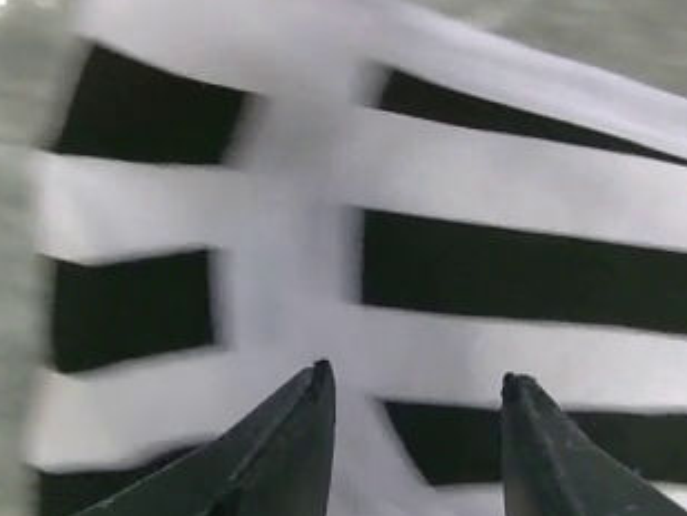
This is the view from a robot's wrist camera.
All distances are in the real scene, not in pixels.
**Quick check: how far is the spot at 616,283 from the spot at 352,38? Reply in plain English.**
The vector from the spot at 616,283 to the spot at 352,38 has a length of 0.078 metres.

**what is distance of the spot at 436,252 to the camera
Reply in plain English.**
Seen from the camera, the spot at 436,252 lies at a depth of 0.175 metres.

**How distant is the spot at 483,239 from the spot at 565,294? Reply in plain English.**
Between the spot at 565,294 and the spot at 483,239, the distance is 0.024 metres.

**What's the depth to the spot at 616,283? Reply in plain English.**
The spot at 616,283 is at a depth of 0.186 metres.

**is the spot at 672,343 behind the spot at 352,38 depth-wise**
Yep.

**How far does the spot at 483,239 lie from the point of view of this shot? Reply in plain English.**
The range from the camera to the spot at 483,239 is 0.177 metres.

